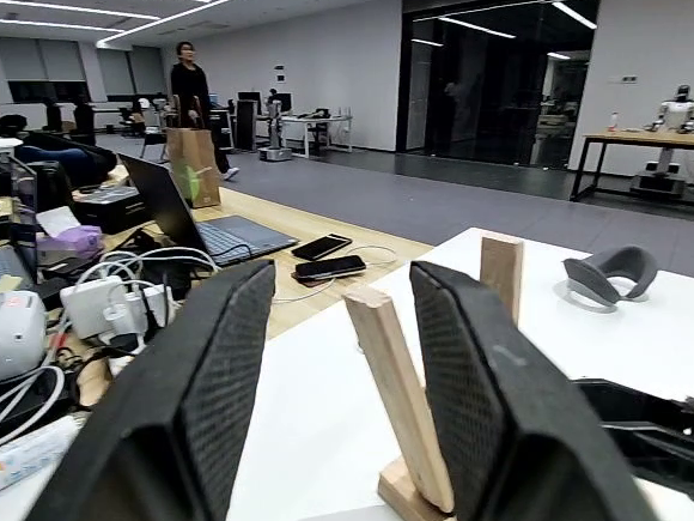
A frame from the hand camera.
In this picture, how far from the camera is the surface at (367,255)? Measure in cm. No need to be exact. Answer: 93 cm
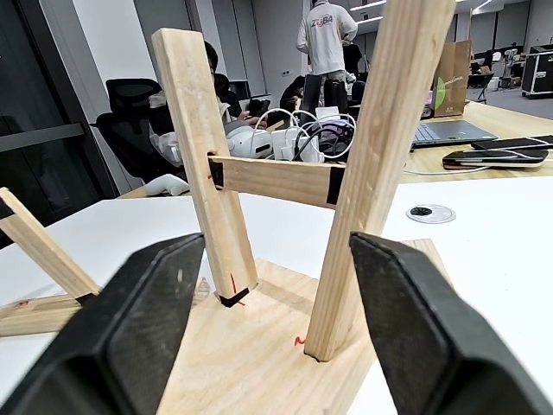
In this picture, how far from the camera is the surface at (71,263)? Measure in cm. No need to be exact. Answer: 25 cm
